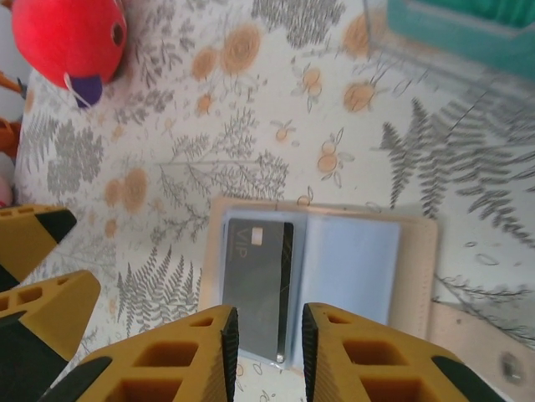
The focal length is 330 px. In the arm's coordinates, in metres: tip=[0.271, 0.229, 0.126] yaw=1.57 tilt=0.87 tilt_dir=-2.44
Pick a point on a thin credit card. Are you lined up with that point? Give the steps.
Thin credit card: pixel (259, 244)
Where the gripper would land if lowered straight down: (390, 288)
Gap right in the picture: about -0.079 m
Gap up in the picture: about 0.025 m
Picture right, in the arm's axes = (cos(yaw), sin(yaw)) = (cos(1.57), sin(1.57)) = (0.001, 1.000)
Picture up, in the arm's axes = (-sin(yaw), cos(yaw)) = (-1.000, 0.001)
Move = gap right * picture right + gap up * picture up = -0.079 * (0.001, 1.000) + 0.025 * (-1.000, 0.001) = (-0.025, -0.079) m
Goal = tip + move = (0.271, 0.229) + (-0.025, -0.079) = (0.246, 0.150) m
Length of the move = sqrt((-0.025)^2 + (-0.079)^2) = 0.083 m
Lined up (within 0.02 m)? 0.083 >= 0.02, so no
